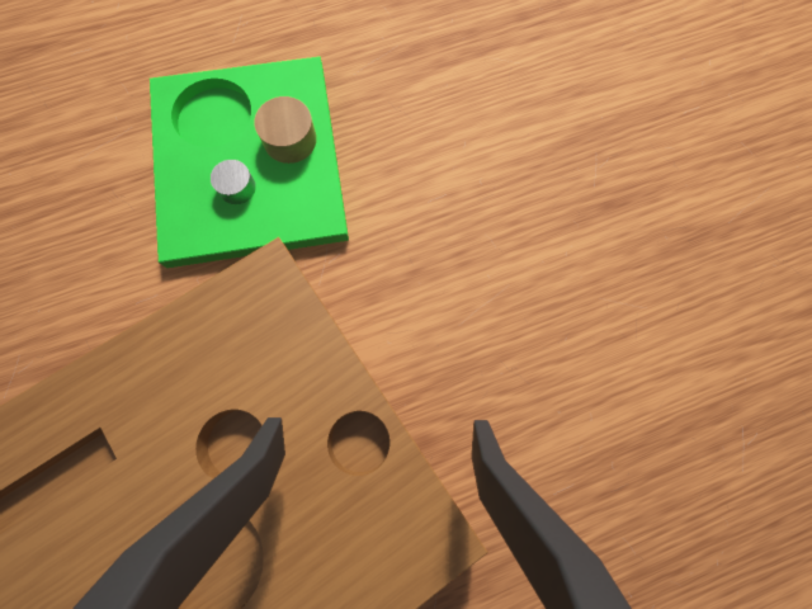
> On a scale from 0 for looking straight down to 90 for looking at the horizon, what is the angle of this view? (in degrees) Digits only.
14
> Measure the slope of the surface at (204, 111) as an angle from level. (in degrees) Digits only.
0
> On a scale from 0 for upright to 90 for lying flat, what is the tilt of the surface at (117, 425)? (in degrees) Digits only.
90
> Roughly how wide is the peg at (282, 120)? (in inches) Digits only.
1
